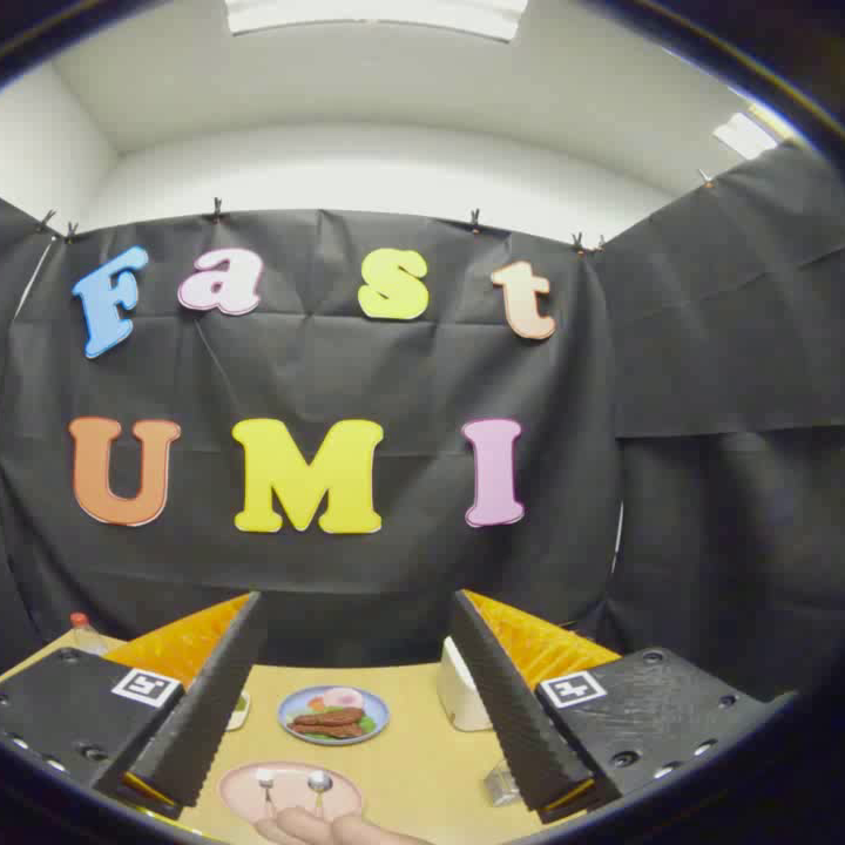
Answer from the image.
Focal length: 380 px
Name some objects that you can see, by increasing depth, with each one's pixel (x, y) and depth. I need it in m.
- white box: [460, 700]; 0.476 m
- orange letter U: [94, 438]; 0.772 m
- yellow letter M: [340, 468]; 0.880 m

